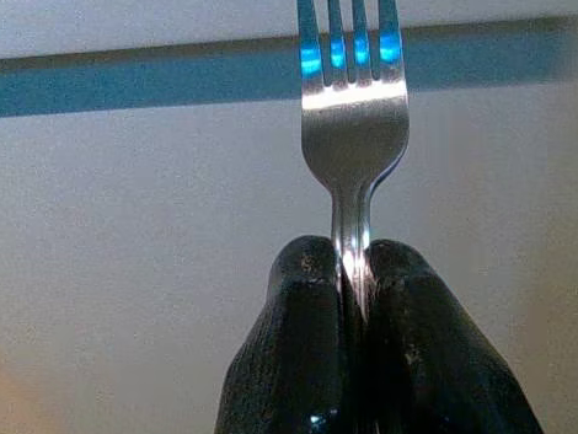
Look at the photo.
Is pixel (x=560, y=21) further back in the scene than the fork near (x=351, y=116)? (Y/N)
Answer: Y.
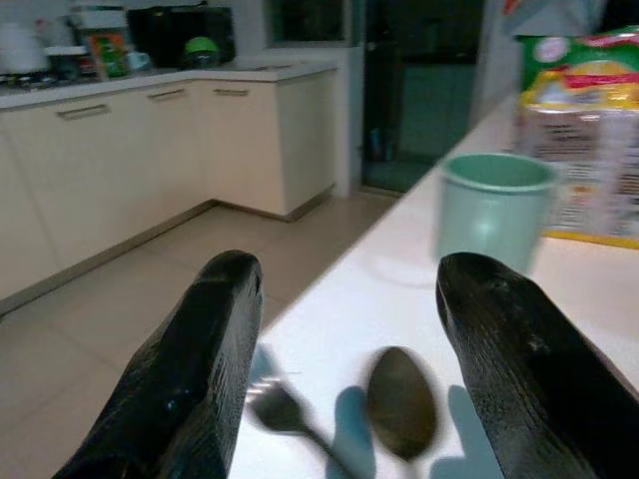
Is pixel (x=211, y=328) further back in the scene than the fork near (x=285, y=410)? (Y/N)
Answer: N.
